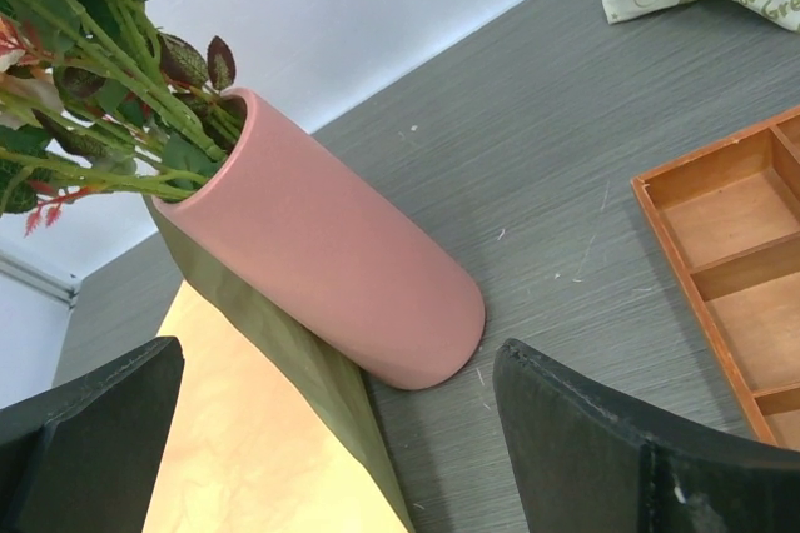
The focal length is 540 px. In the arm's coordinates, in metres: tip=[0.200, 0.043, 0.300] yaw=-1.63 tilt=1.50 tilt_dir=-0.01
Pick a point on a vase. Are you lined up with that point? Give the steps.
Vase: pixel (286, 215)
Spot straight below the gripper: (608, 523)
Offset right in the image ~ -0.081 m
Offset up in the image ~ 0.138 m
Image right, in the arm's axes = (cos(yaw), sin(yaw)) = (cos(-1.63), sin(-1.63)) = (-0.059, -0.998)
Image up, in the arm's axes = (-sin(yaw), cos(yaw)) = (0.998, -0.059)
Move = offset right * image right + offset up * image up = -0.081 * (-0.059, -0.998) + 0.138 * (0.998, -0.059) = (0.143, 0.073) m
New position = tip + move = (0.200, 0.043) + (0.143, 0.073) = (0.343, 0.116) m
Distance to move = sqrt(0.143**2 + 0.073**2) = 0.161 m
Lined up (within 0.02 m)? 0.161 >= 0.02, so no
